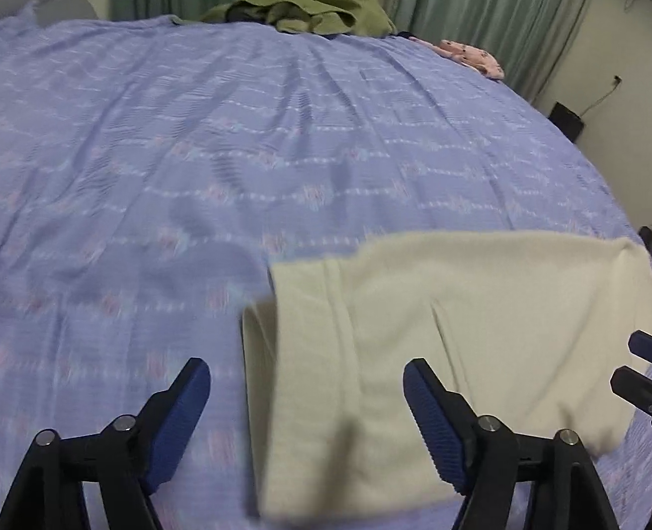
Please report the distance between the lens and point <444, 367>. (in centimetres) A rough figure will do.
It's 18 cm away.

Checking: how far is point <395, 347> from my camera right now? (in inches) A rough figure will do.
Roughly 7 in from the viewpoint.

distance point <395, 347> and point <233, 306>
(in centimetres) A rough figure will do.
Just about 11 cm.

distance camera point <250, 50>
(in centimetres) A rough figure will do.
Estimated at 51 cm.

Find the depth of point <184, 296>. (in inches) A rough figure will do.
Maybe 8 in.

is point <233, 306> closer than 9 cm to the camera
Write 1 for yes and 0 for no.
0

